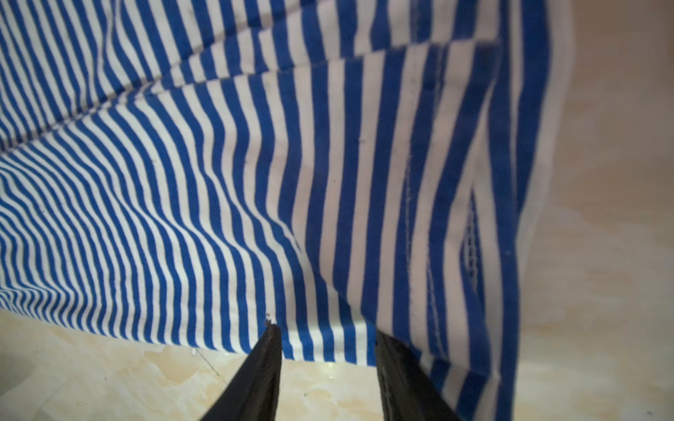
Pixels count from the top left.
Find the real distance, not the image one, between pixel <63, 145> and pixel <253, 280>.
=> Estimated: 10.9 cm.
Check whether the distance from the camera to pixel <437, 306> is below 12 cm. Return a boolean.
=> true
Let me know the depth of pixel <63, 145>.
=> 11.3 cm, roughly.
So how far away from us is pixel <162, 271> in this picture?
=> 12.7 cm, roughly.
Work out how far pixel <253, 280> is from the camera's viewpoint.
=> 11.2 cm from the camera.
